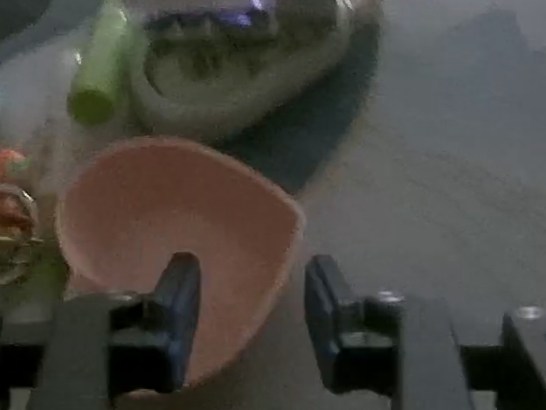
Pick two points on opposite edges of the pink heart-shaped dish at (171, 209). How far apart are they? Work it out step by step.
Actual span ≈ 5.9 cm
Edges: (89, 162), (267, 315)
Span in pixels = √((267 - 89)² + (315 - 162)²) = 235 px
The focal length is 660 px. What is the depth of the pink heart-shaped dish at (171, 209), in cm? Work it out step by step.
Distance = focal length × actual span / span in pixels = 660 × 5.9 / 235 = 16.6 cm
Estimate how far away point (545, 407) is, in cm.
6.8
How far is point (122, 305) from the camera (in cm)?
10.3
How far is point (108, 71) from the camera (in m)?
0.205
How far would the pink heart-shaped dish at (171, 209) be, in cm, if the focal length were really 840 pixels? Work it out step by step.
Distance = focal length × actual span / span in pixels = 840 × 5.9 / 235 = 21.1 cm
